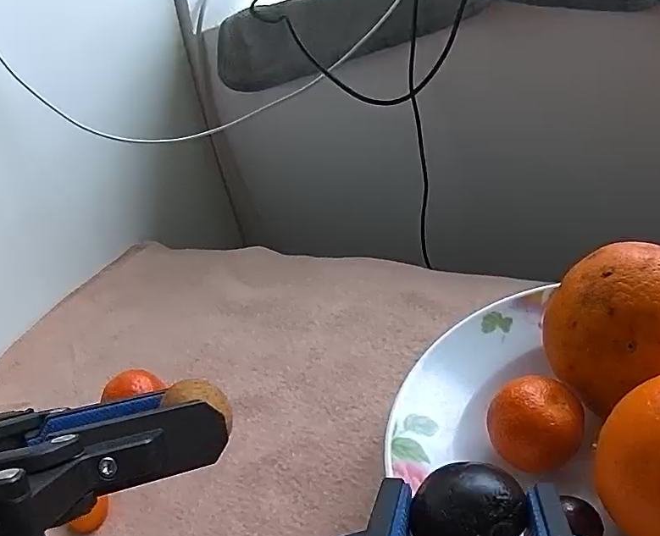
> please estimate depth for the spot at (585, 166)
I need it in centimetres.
Depth: 37.0 centimetres.
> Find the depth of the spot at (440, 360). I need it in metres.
Close to 0.214 metres.
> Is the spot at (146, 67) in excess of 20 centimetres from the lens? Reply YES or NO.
YES
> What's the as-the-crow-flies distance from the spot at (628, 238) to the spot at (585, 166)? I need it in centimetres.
Estimated: 7.0 centimetres.
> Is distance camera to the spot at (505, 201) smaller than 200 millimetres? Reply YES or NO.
NO
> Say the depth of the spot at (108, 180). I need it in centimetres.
The depth is 48.8 centimetres.
